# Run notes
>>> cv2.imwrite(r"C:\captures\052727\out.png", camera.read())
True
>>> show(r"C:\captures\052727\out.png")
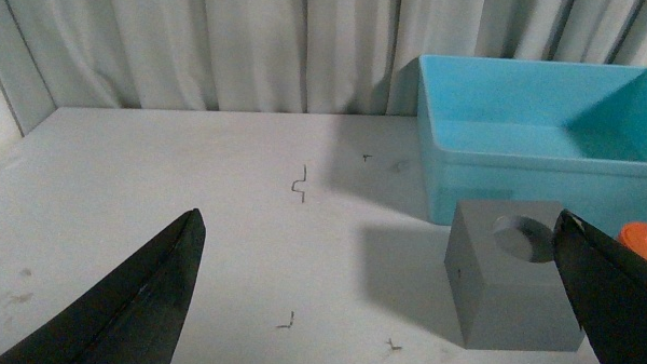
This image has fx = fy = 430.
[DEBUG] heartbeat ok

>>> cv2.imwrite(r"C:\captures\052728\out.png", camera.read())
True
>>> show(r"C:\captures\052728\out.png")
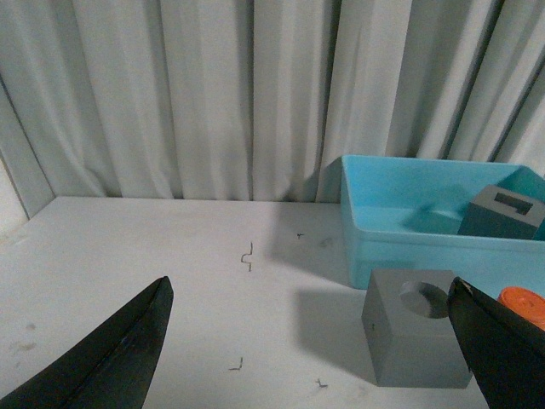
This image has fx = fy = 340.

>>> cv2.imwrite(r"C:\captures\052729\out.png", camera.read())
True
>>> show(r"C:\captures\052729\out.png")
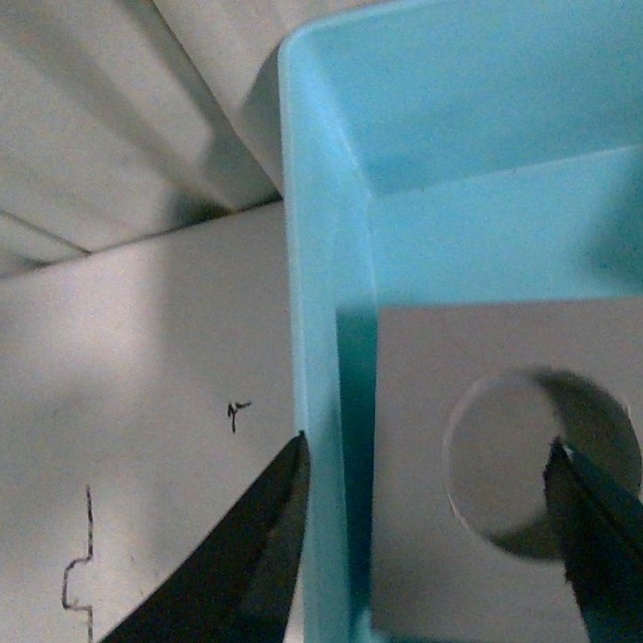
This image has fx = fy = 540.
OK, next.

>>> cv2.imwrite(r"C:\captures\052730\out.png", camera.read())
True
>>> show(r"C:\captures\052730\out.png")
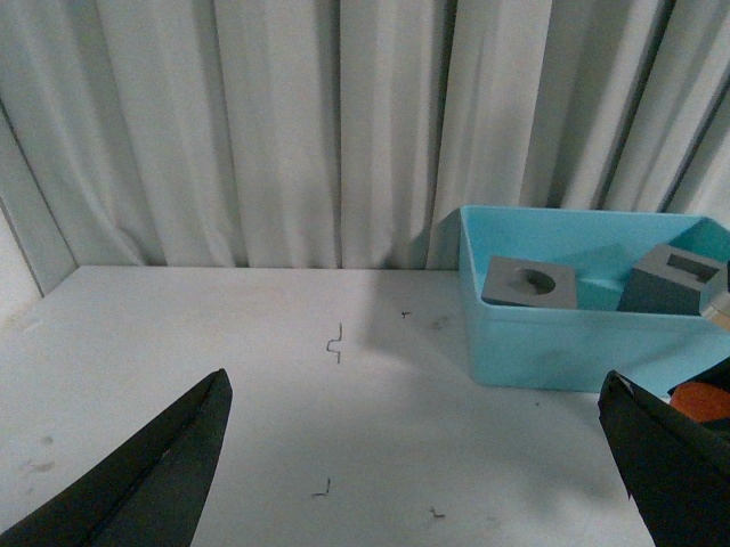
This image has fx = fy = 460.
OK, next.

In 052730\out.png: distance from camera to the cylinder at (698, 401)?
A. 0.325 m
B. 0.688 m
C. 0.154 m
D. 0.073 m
A. 0.325 m
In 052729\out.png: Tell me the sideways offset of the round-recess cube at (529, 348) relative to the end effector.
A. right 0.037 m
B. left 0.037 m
A. right 0.037 m
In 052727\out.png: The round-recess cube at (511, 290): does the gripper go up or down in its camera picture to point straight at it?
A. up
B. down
B. down
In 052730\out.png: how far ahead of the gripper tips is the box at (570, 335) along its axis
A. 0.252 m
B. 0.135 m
A. 0.252 m
